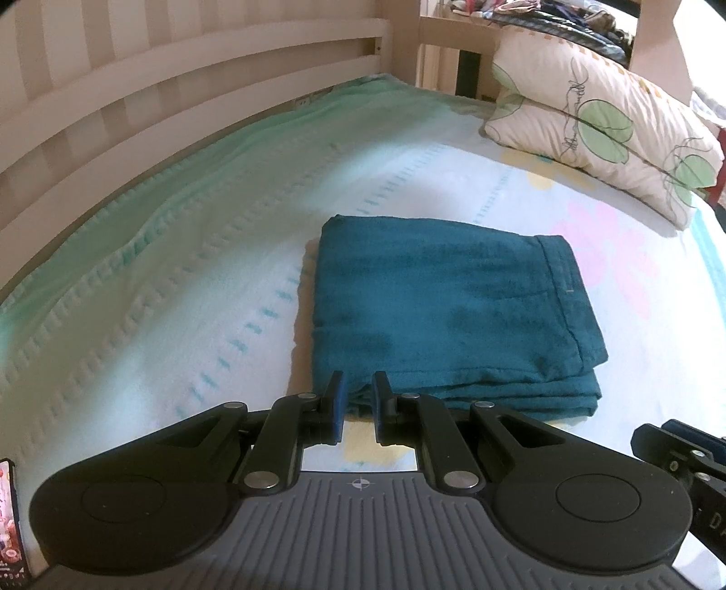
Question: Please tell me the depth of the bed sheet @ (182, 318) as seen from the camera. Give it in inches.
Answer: 12.7 in.

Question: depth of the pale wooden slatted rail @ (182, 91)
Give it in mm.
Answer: 439 mm.

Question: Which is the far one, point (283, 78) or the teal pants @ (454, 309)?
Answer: Point (283, 78).

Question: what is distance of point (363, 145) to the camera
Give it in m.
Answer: 0.602 m.

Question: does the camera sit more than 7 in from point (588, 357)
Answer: Yes.

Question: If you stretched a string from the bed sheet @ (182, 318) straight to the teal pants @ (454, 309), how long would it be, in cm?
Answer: 27.9 cm.

